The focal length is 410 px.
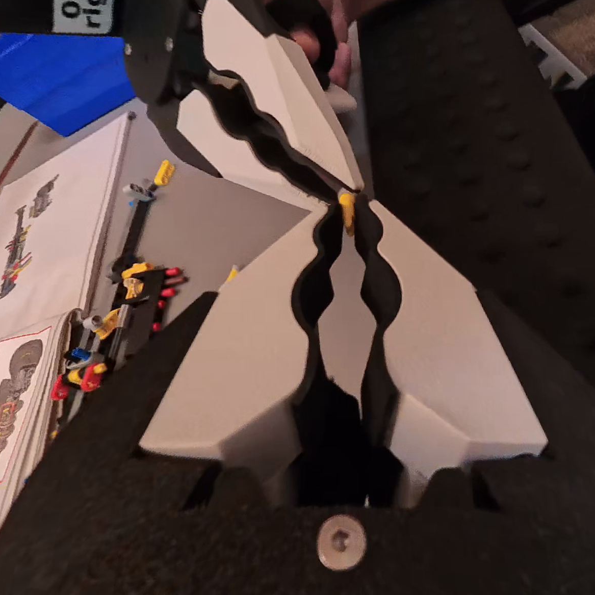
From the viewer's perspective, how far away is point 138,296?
29.2 cm

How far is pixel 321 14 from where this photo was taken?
167 millimetres

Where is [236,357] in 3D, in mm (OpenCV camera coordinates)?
(-11, 11, 83)

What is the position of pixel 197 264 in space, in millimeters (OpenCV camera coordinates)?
(-66, -24, 290)

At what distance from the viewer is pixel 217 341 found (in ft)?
0.286

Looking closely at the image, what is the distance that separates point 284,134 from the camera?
147 mm

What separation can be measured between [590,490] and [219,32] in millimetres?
186

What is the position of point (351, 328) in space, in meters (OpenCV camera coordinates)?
(0.028, 0.014, 0.205)

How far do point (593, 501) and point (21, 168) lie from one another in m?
0.666

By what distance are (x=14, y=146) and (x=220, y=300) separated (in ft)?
2.252

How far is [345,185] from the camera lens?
143mm

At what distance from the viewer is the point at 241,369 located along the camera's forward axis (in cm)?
8.1

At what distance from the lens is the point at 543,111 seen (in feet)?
0.576

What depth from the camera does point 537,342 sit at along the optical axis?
7.9 centimetres

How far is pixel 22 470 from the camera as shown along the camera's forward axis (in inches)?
10.54
